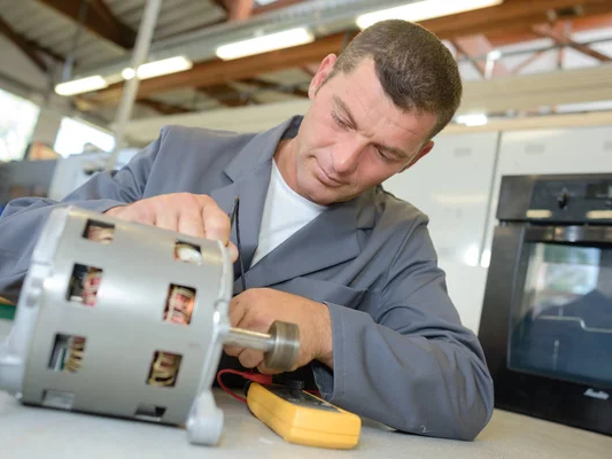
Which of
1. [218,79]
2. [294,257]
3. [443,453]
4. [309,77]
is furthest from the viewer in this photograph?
[309,77]

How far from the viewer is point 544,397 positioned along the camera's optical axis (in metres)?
1.43

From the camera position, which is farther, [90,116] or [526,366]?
[90,116]

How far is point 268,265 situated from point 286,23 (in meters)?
2.72

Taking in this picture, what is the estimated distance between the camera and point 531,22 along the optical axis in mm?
3242

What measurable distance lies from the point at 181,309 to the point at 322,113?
2.00 ft

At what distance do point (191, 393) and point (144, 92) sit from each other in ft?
18.3

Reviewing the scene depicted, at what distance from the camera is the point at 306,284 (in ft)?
3.47

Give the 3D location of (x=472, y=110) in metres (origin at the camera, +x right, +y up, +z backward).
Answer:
(0.83, 0.59, -2.83)

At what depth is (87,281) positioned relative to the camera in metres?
0.50

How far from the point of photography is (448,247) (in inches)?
86.4

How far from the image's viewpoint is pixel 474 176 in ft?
7.24

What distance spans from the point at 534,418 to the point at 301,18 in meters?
2.66

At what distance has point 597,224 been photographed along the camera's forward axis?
1483 mm

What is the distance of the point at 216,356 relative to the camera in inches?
20.0

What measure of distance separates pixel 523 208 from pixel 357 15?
189 cm

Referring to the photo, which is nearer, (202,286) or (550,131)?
(202,286)

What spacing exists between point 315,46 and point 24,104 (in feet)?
11.2

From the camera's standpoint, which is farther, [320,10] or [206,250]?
[320,10]

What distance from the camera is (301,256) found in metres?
1.08

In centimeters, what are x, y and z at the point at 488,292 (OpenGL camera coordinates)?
(52, -18, -160)

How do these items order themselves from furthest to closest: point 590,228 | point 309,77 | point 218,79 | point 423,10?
point 309,77
point 218,79
point 423,10
point 590,228

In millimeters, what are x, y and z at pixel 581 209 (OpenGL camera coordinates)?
(732, 53, -1506)
